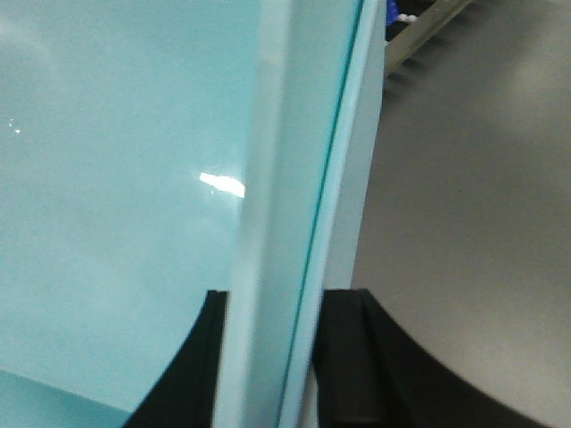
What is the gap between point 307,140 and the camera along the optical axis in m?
0.093

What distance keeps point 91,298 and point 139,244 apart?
34mm

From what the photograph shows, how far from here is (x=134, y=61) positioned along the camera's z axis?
202mm

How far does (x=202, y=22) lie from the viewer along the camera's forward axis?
0.198m

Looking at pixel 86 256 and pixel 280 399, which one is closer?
pixel 280 399

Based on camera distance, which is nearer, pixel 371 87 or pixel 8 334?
pixel 371 87

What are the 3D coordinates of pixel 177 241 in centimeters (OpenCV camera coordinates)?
(-5.1, 2.0, 20.9)

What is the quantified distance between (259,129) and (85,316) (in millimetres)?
176

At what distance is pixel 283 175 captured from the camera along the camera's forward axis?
0.270ft

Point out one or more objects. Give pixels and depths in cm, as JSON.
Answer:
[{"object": "small white highlight", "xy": [221, 183], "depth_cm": 20.7}]

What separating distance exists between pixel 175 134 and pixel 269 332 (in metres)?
0.143

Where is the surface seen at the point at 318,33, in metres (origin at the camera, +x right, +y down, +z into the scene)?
(0.006, -0.032, 0.086)

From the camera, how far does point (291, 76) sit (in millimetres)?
75

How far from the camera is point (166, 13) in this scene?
0.198 m

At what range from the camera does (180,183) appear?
0.207 meters

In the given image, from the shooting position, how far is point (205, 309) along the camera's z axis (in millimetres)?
99

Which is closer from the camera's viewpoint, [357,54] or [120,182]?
[357,54]

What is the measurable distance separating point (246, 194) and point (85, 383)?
18.2 centimetres
